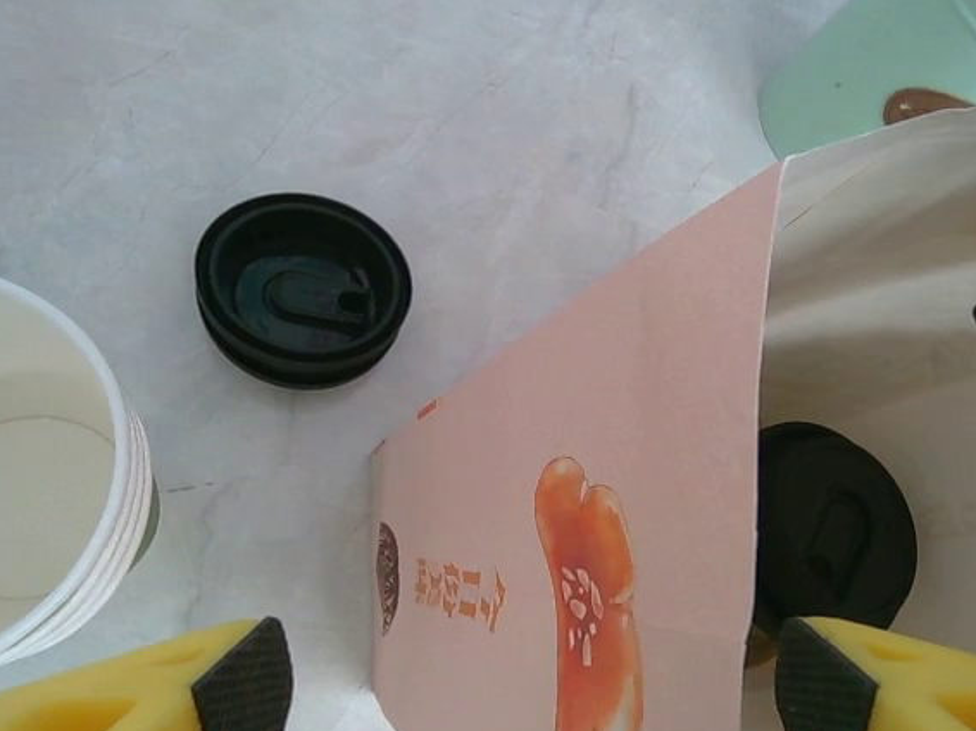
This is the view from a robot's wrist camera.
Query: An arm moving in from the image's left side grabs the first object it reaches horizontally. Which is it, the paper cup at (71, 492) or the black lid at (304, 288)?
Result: the paper cup
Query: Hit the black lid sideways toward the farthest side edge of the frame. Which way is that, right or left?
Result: right
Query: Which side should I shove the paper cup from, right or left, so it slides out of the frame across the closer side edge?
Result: right
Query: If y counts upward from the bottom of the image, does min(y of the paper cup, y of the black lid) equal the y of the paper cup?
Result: yes
